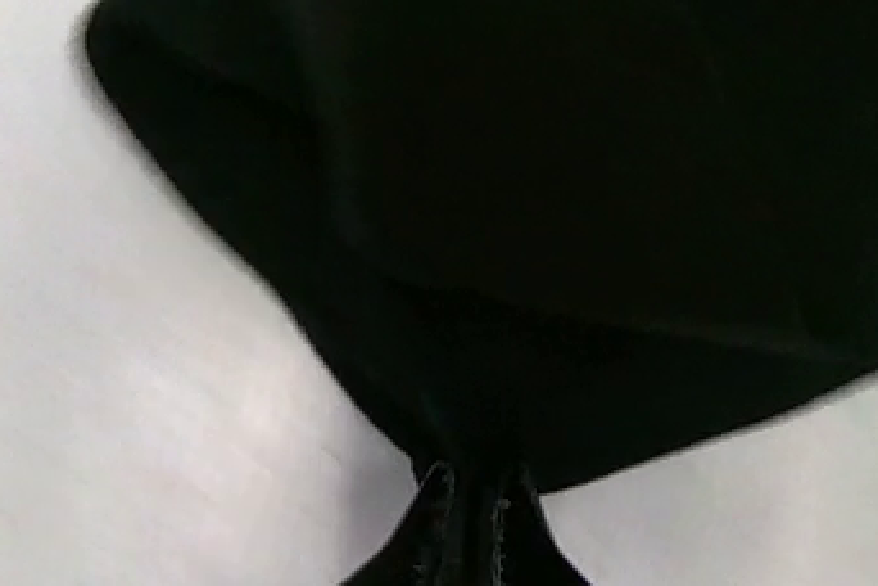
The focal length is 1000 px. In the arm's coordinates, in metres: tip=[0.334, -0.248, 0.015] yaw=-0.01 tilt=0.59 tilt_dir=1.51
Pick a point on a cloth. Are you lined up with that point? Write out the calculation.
Cloth: at (604, 160)
Going straight down, the gripper lands at: (487, 476)
Gap right in the image ≈ 0.017 m
Gap up in the image ≈ 0.046 m
Image right, in the arm's axes = (cos(yaw), sin(yaw)) = (cos(-0.01), sin(-0.01)) = (1.000, -0.010)
Image up, in the arm's axes = (-sin(yaw), cos(yaw)) = (0.010, 1.000)
Move = gap right × image right + gap up × image up = 0.017 × (1.000, -0.010) + 0.046 × (0.010, 1.000) = (0.017, 0.046) m
Target = tip + move = (0.334, -0.248) + (0.017, 0.046) = (0.351, -0.202) m
Distance to move = √(0.017² + 0.046²) = 0.049 m
Lined up (within 0.02 m)? 0.049 ≥ 0.02, so no
